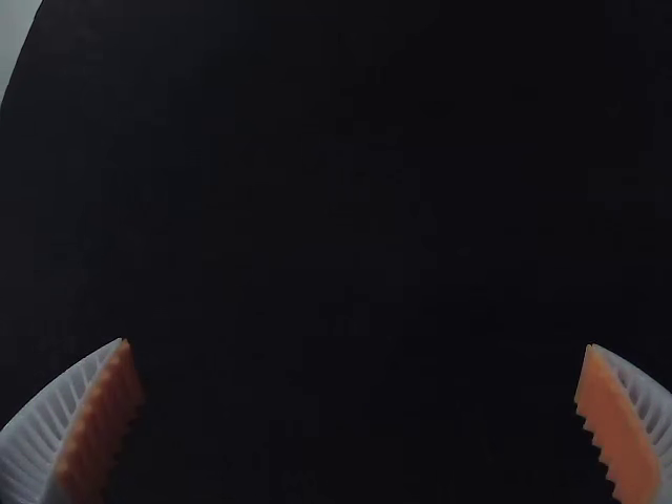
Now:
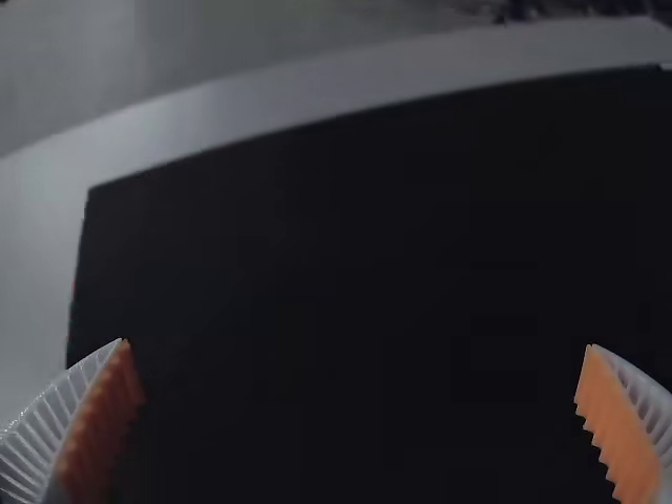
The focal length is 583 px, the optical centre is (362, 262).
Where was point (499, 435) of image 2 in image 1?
[629, 174]
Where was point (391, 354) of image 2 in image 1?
[474, 48]
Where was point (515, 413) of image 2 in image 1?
[645, 150]
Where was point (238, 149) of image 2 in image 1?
out of view
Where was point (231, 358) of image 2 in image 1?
[243, 40]
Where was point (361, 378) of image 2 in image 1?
[433, 70]
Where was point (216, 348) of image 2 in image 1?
[224, 30]
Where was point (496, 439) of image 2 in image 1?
[626, 178]
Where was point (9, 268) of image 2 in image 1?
out of view
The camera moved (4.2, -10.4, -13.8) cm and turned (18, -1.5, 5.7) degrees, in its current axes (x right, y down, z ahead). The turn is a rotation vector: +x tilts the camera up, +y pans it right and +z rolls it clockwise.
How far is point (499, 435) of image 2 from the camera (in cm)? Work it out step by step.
Match in image 1: (629, 174)
Lens distortion: too large to triangulate
Depth ≈ 40.6 cm
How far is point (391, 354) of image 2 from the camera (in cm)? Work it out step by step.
Match in image 1: (474, 48)
Lens distortion: too large to triangulate
Depth ≈ 47.2 cm
